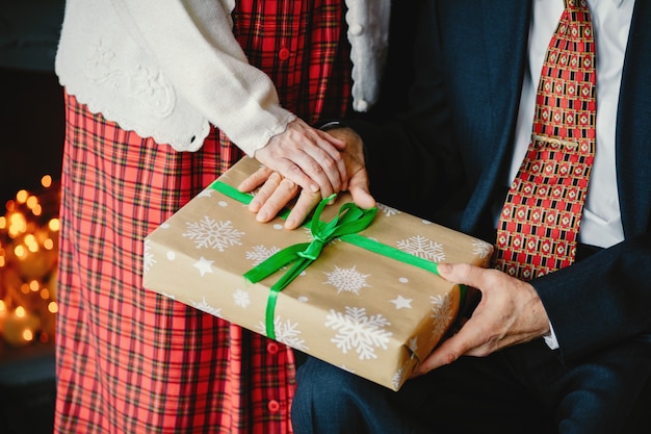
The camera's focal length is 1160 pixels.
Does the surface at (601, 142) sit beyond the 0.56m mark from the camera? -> yes
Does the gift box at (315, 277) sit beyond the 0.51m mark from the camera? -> yes
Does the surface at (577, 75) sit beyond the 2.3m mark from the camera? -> no
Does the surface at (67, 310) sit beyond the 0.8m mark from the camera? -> yes
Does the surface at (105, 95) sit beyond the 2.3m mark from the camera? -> no
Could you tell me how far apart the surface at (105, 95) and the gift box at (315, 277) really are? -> approximately 36.9cm
